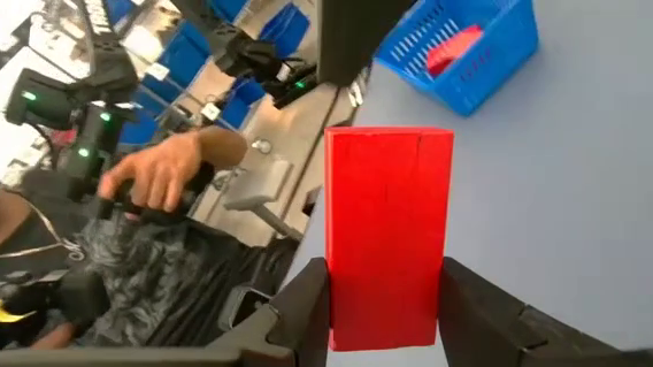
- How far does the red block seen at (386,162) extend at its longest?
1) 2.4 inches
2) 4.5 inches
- 1
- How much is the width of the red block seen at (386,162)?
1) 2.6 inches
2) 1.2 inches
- 2
